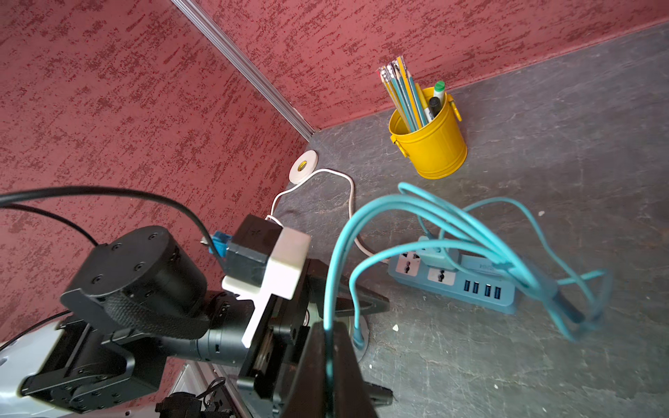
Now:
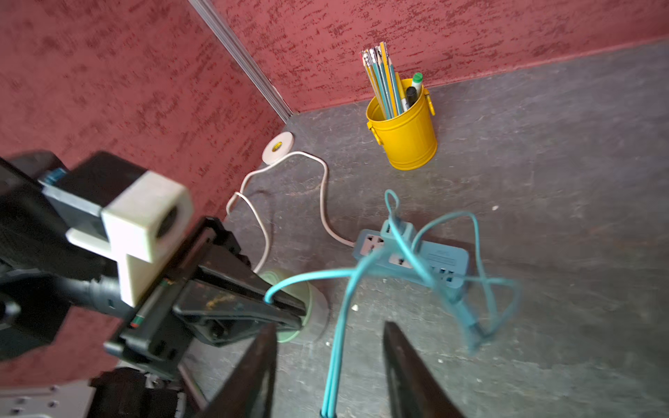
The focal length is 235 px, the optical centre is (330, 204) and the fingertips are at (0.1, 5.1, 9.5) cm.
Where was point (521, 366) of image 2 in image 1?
[595, 394]
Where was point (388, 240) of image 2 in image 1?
[425, 257]
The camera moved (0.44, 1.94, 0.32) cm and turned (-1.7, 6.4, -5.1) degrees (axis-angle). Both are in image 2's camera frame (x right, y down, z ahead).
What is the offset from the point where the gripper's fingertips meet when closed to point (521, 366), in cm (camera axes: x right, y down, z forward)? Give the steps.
Same point in image 1: (595, 394)
Lens distortion: small
Corrected for the turn = (595, 394) rotated by (1.7, -6.4, 5.1) degrees = (522, 383)
Parallax in y = 383 - 366 = 17 px
Pixels from centre = 383 - 204 = 179 px
Depth = (focal length * move down - pixels from centre * move ahead) / parallax = (235 * 1.94 - 179 * 0.32) / 17 = (455.9 - 57.28) / 17 = 398.62 / 17 = 23.4 cm
Right of the camera ≈ 19.1 cm
Down from the camera ≈ 15.1 cm
From the fingertips = (right, down, depth) - fingertips = (19.1, 15.1, 23.4) - (0.1, 5.1, 9.5) = (19.0, 10.0, 13.9) cm
Between the fingers? no
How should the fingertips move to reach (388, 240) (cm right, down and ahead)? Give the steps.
Same point in image 1: (425, 257)
Lens distortion: small, but non-square pixels can throw off triangulation
Depth ≈ 31.3 cm
Right of the camera ≈ 7.8 cm
Down from the camera ≈ 4.5 cm
From the fingertips = (right, down, depth) - fingertips = (7.8, 4.5, 31.3) - (0.1, 5.1, 9.5) = (7.7, -0.6, 21.8) cm
Between the fingers? no
